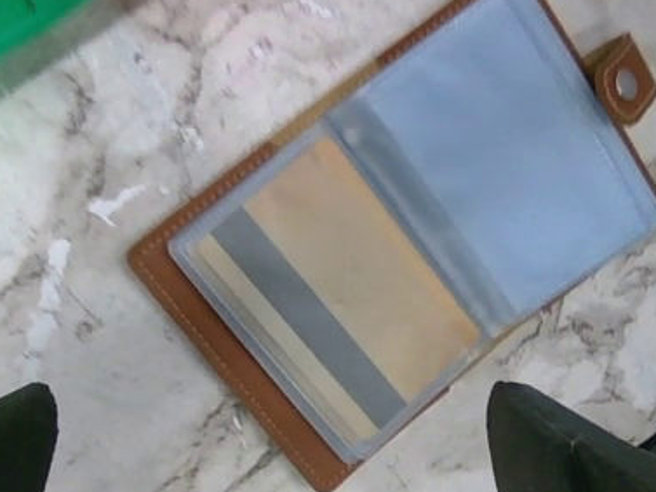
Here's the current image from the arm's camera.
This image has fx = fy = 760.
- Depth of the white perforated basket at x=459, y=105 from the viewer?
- I don't see a white perforated basket.
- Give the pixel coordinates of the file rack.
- This photo doesn't show any file rack.
